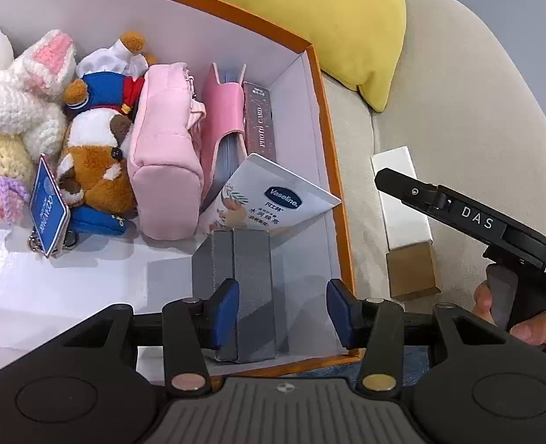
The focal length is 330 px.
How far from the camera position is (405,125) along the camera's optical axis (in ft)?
1.569

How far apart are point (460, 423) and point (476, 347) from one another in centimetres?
2.8

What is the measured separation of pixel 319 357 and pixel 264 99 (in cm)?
18.5

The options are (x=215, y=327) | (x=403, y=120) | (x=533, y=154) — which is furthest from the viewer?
(x=403, y=120)

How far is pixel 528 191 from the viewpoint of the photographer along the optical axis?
1.098 ft

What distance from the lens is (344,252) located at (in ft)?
0.547

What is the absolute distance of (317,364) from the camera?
15.4 cm

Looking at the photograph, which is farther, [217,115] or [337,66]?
[337,66]

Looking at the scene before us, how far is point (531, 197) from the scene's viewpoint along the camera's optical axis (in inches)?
13.02

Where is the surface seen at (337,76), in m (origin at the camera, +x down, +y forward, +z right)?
(-0.214, 0.440, 0.094)

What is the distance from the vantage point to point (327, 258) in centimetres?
17.5

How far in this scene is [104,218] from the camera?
6.76 inches

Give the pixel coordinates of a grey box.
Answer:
(242,289)

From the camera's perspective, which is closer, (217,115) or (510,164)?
(217,115)

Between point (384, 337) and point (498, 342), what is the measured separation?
0.033 m

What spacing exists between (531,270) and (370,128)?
1.184ft

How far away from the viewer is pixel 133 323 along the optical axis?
9.0cm

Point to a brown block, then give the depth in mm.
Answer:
(412, 272), 362 mm

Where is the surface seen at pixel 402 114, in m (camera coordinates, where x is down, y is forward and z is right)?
(-0.176, 0.485, 0.213)

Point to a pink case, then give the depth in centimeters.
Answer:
(219,124), 19.1 centimeters

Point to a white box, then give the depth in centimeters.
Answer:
[404,222], 39.8 centimeters

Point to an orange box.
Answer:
(329, 150)

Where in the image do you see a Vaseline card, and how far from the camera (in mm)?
(278, 198), 177 mm
